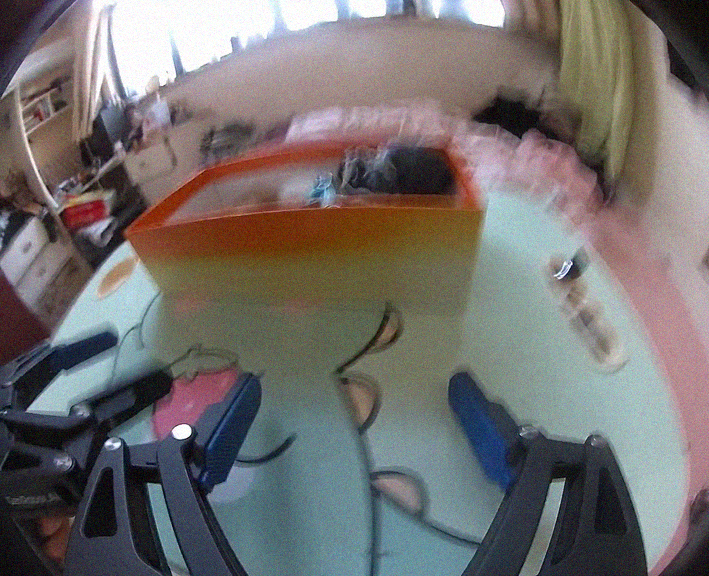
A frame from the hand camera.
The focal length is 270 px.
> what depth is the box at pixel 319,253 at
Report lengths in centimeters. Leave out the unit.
14.1
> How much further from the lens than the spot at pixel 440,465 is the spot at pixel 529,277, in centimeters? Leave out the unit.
6.7
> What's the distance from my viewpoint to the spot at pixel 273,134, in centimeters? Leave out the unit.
104.4
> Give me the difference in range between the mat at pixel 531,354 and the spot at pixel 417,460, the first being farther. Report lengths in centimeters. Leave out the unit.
2.5
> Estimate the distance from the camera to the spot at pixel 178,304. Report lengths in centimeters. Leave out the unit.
18.5
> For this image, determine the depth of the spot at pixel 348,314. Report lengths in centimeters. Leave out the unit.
15.9
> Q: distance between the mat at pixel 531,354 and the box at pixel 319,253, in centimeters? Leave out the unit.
12.6
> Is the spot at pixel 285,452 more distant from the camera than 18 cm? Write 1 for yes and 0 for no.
0
